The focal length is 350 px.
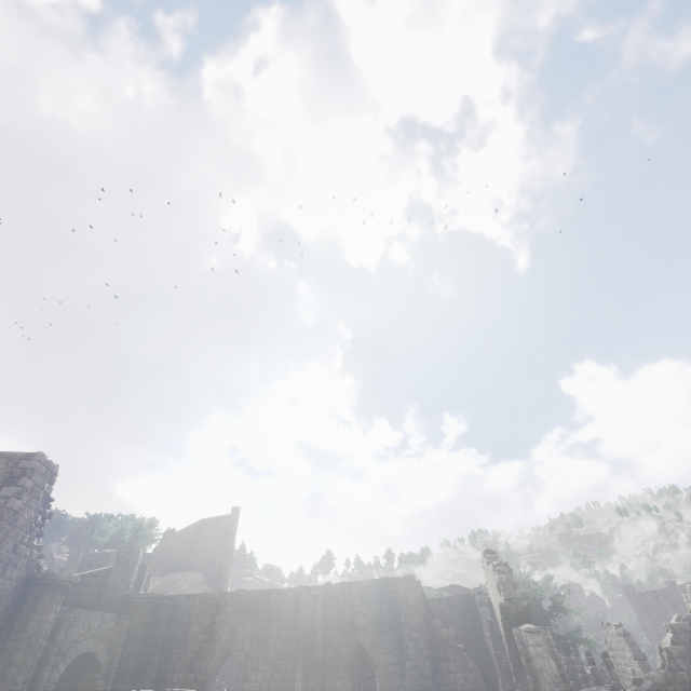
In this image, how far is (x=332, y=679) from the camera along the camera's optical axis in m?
17.7

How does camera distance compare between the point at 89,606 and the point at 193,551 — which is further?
the point at 193,551

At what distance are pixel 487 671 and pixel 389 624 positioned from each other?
1088 centimetres

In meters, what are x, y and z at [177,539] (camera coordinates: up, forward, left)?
(-28.59, 50.97, 24.77)

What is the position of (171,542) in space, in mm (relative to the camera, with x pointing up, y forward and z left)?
(-28747, 50406, 25439)

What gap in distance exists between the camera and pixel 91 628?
1769 centimetres

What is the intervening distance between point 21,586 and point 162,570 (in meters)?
40.2

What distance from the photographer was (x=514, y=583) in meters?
12.4

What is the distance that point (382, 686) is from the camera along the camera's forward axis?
17047 mm

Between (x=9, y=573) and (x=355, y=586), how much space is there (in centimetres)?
1629

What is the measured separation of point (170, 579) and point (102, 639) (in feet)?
106

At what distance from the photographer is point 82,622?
17.3 meters

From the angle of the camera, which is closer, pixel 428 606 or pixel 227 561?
pixel 428 606

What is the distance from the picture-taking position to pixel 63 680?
1781cm

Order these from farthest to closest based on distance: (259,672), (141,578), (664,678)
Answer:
(141,578) → (259,672) → (664,678)

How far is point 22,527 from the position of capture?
593 inches

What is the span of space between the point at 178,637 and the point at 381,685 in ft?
39.6

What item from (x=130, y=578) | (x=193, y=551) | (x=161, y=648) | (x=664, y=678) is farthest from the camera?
(x=193, y=551)

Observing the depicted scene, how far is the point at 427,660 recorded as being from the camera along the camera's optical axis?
17.1 metres

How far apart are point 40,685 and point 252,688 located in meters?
9.45

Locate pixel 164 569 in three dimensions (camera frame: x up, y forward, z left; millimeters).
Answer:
(-31267, 48219, 25240)

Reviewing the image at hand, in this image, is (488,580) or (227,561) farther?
(227,561)

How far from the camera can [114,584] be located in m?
21.4
